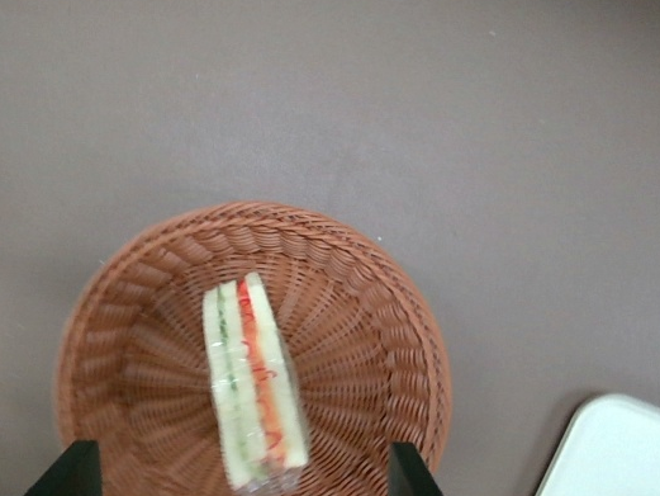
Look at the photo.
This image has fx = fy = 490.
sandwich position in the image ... 252,385
